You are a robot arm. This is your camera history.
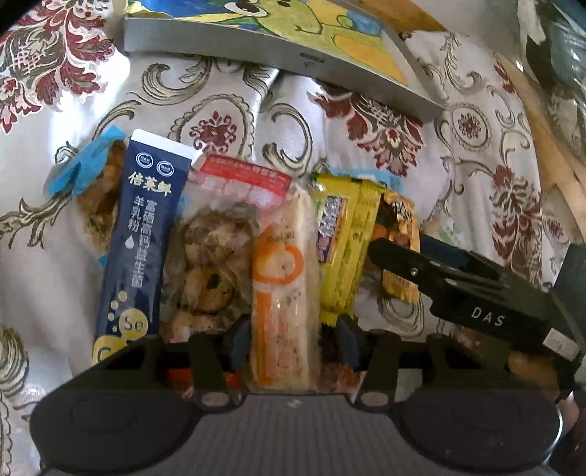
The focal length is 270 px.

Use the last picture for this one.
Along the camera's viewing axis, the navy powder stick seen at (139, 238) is 127 millimeters out.
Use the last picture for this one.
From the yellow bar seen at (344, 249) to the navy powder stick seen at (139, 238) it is 128 millimeters.
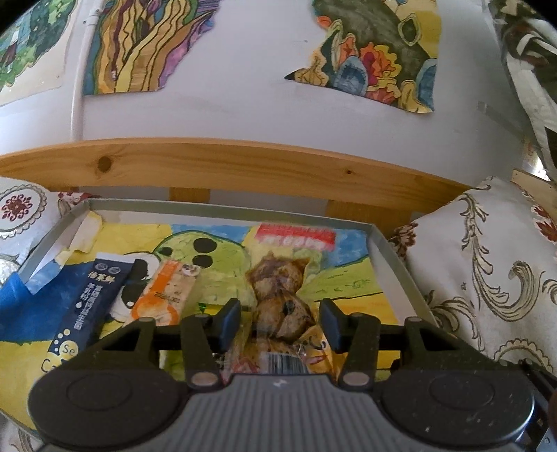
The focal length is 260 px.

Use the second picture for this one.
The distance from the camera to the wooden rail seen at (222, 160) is 258 millimeters.
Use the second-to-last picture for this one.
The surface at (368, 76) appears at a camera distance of 212 millimeters.
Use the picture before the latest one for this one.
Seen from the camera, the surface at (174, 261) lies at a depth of 140 millimeters.
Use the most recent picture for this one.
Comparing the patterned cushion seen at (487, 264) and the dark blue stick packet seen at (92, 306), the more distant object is the patterned cushion.
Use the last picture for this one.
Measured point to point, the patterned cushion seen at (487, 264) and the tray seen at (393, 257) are 101 millimeters apart.
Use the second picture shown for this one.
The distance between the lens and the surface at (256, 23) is 244 millimeters.
